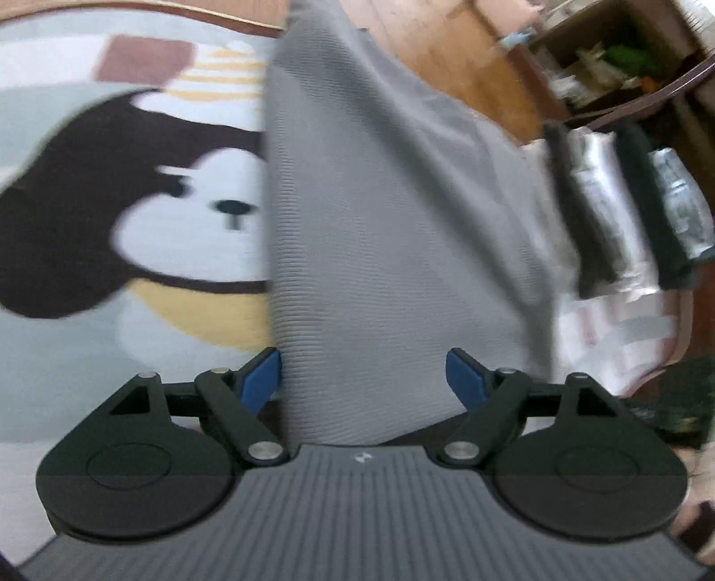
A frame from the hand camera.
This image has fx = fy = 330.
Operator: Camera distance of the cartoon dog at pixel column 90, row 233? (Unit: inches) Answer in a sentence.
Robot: The cartoon dog at pixel column 90, row 233 appears at a camera distance of 4.6 inches.
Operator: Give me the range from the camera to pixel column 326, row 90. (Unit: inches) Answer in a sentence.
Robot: From the viewpoint of this photo, pixel column 326, row 90 is 8.0 inches away.
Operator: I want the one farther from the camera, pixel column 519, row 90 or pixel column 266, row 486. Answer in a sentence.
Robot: Out of pixel column 519, row 90 and pixel column 266, row 486, the one further from the camera is pixel column 519, row 90.
